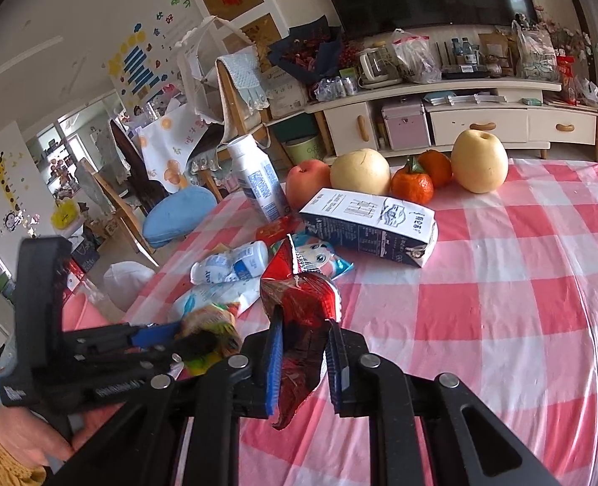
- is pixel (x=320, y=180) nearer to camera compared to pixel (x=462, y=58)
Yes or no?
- Yes.
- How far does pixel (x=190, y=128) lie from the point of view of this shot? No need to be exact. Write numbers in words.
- Fifty inches.
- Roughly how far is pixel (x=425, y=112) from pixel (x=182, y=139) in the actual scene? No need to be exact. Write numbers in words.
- Fifty-one inches.
